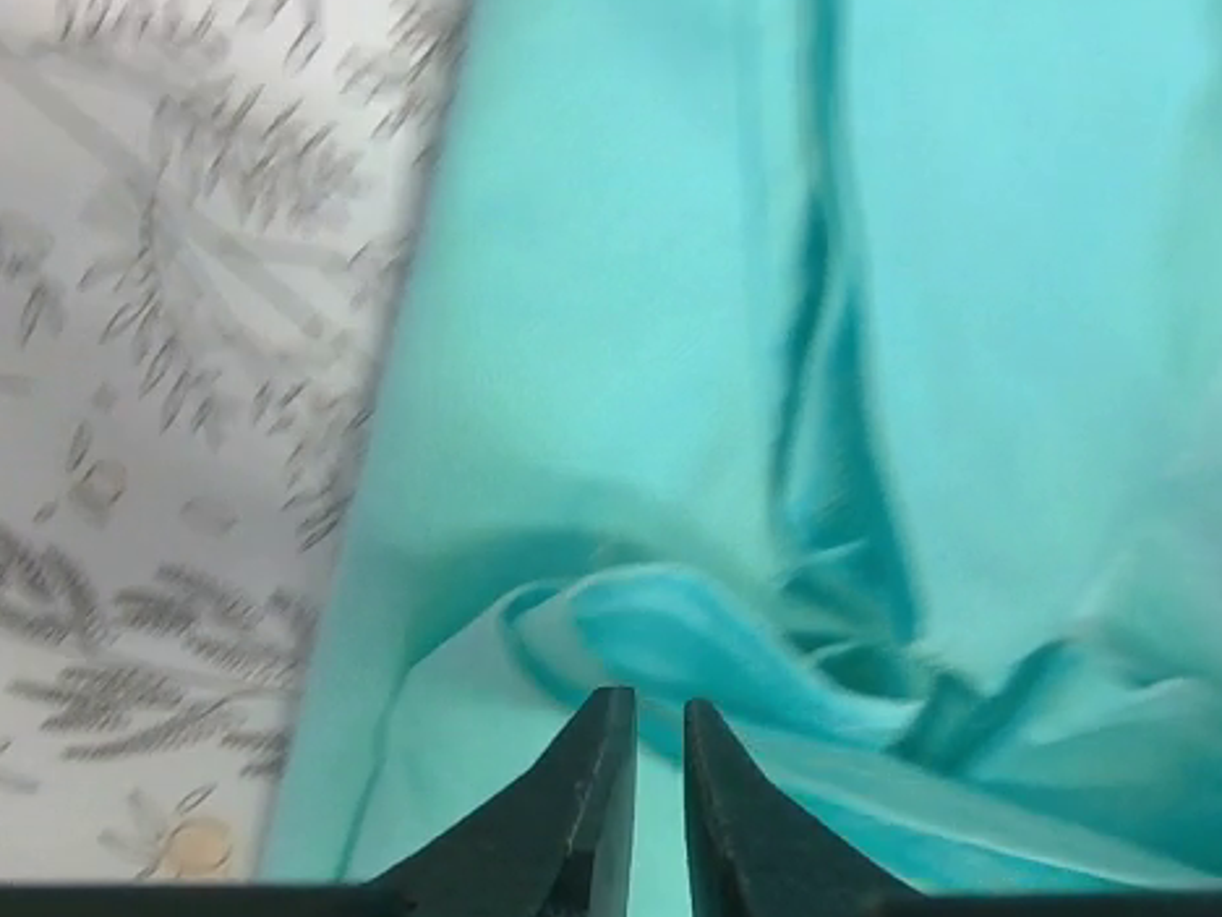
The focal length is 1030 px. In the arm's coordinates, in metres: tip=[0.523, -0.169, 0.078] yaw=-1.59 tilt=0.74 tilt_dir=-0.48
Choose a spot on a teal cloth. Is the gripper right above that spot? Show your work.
Teal cloth: at (933, 364)
Where the gripper would land: (578, 654)
Error right in the picture ~ 0.071 m
Error up in the picture ~ 0.050 m
Picture right, in the arm's axes = (cos(yaw), sin(yaw)) = (cos(-1.59), sin(-1.59)) = (-0.019, -1.000)
Picture up, in the arm's axes = (-sin(yaw), cos(yaw)) = (1.000, -0.019)
Move = error right * picture right + error up * picture up = 0.071 * (-0.019, -1.000) + 0.050 * (1.000, -0.019) = (0.049, -0.072) m
Goal = tip + move = (0.523, -0.169) + (0.049, -0.072) = (0.572, -0.241) m
Distance to move = sqrt(0.049**2 + (-0.072)**2) = 0.087 m
Lined up (within 0.02 m)? 0.087 >= 0.02, so no
